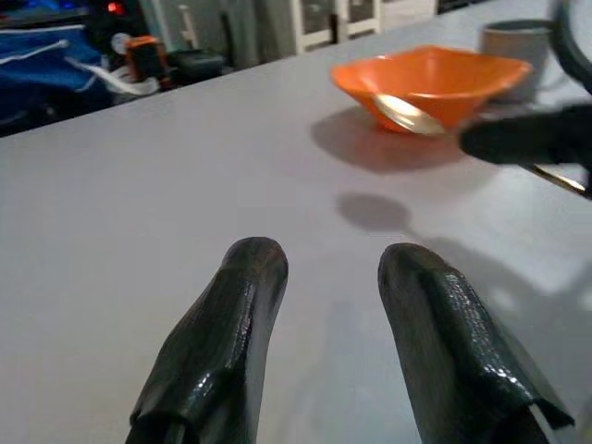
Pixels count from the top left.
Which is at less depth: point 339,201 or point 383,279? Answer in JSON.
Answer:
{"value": "point 383,279"}
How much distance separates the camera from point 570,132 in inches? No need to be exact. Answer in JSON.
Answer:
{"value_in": 7}
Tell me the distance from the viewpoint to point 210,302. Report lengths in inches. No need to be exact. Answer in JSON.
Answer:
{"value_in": 3}
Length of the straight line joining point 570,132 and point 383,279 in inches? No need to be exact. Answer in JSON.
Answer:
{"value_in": 5}
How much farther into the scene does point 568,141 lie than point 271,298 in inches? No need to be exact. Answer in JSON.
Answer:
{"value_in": 3}
